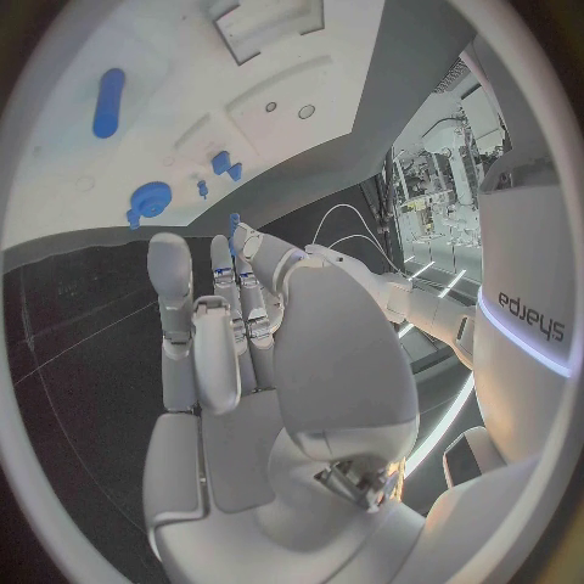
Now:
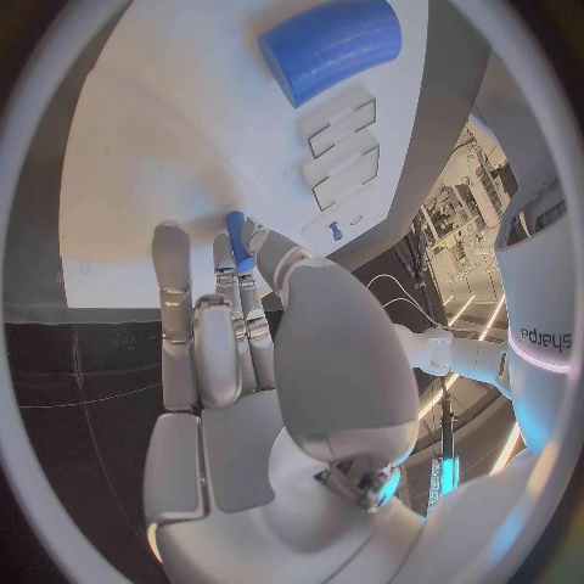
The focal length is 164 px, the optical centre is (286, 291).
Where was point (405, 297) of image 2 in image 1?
[368, 235]
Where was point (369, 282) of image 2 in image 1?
[329, 216]
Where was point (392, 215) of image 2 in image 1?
[357, 134]
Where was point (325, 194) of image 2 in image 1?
[238, 36]
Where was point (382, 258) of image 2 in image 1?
[346, 193]
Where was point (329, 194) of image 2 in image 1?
[244, 38]
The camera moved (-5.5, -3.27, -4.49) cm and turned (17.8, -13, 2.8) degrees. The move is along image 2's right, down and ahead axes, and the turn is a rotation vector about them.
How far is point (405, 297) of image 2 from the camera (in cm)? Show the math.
In image 1: (368, 235)
Lens distortion: too large to triangulate
Depth ≈ 63.8 cm
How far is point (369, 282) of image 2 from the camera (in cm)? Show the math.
In image 1: (329, 216)
Lens distortion: too large to triangulate
Depth ≈ 70.0 cm
